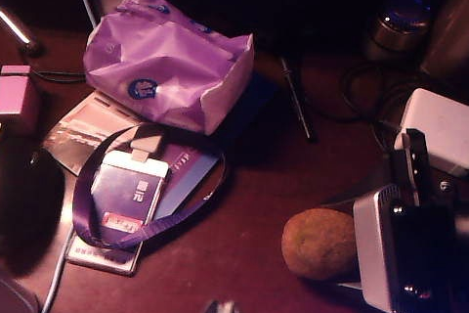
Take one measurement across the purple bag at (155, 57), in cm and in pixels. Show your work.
True size ≈ 14.6 cm
Edge pixels: (93, 30), (240, 95)
Apparent size = √((240 - 93)² + (95 - 30)²) = 161 px
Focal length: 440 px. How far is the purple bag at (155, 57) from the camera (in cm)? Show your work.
Depth = focal length × true size / apparent size = 440 × 14.6 / 161 = 39.9 cm
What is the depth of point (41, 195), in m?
0.387
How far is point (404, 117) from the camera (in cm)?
47.9
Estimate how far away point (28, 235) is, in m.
0.374
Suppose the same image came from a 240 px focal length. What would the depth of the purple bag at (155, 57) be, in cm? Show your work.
Depth = focal length × true size / apparent size = 240 × 14.6 / 161 = 21.8 cm
